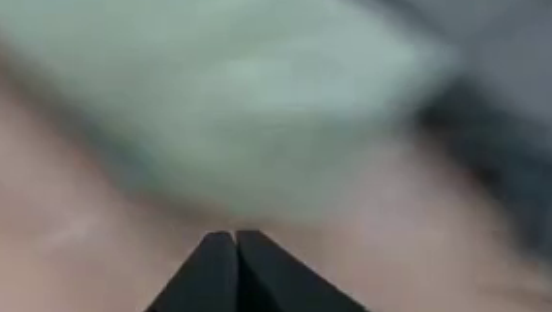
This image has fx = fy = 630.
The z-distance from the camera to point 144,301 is 21.3 centimeters.
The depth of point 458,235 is 28.3 centimeters.
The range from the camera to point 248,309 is 8.6 centimeters.
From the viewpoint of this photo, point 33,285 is 19.9 centimeters away.
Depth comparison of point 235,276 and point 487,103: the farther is point 487,103.
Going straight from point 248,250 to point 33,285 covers 13.1 centimeters.
